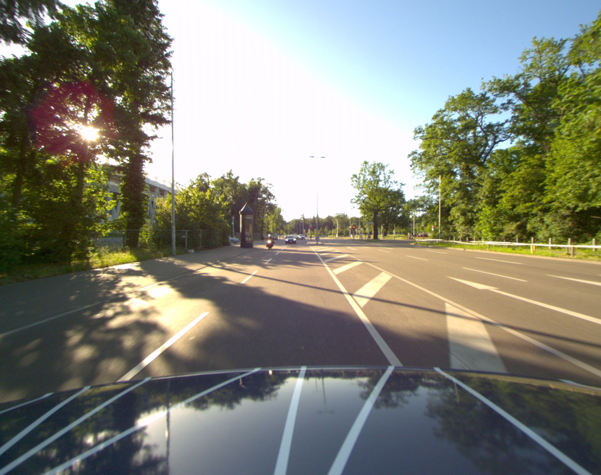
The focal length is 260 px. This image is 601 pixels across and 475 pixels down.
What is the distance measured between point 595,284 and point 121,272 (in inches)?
696

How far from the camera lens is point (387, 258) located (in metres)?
15.6

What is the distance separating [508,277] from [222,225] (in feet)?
92.9

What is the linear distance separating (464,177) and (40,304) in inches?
1793

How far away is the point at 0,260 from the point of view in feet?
31.4

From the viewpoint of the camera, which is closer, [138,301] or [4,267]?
[138,301]

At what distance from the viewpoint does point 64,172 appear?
46.6 ft

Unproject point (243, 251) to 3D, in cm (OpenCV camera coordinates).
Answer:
(-560, 139, 2560)

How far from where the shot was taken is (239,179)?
70.8 meters

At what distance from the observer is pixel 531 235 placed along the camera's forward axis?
23.4 m

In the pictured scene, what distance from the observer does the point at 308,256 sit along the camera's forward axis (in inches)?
724

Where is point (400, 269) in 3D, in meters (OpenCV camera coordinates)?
(4.40, 1.38, 11.27)

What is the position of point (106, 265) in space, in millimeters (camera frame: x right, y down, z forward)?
(-10061, 1440, 13598)

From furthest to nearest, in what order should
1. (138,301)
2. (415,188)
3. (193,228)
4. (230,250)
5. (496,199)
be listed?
(415,188) > (496,199) > (230,250) > (193,228) > (138,301)

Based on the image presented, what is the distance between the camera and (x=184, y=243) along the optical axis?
24245 mm

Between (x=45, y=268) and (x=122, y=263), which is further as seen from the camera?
(x=122, y=263)

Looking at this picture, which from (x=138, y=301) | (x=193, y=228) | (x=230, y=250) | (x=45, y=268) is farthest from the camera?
(x=230, y=250)

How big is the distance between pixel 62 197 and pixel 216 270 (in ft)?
39.7

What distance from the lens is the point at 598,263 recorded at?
38.7 feet

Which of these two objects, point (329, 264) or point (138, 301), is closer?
point (138, 301)

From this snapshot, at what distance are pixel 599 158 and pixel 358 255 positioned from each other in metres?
16.5

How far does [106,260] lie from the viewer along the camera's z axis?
15.5 meters

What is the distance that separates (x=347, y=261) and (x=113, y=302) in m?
10.9
